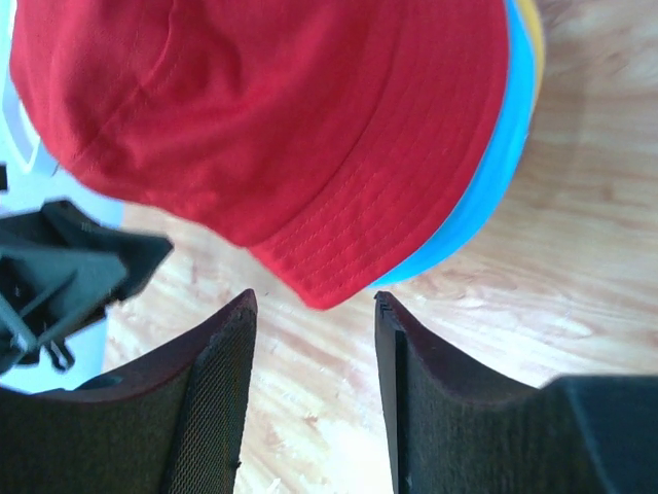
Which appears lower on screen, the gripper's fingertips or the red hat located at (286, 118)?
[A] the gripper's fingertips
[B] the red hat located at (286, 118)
[A]

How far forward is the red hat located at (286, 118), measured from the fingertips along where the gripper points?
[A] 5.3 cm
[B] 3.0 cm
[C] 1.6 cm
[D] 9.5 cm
[A]

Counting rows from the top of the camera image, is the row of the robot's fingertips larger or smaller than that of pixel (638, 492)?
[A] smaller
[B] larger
[A]

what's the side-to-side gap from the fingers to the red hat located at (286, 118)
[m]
left 0.011 m

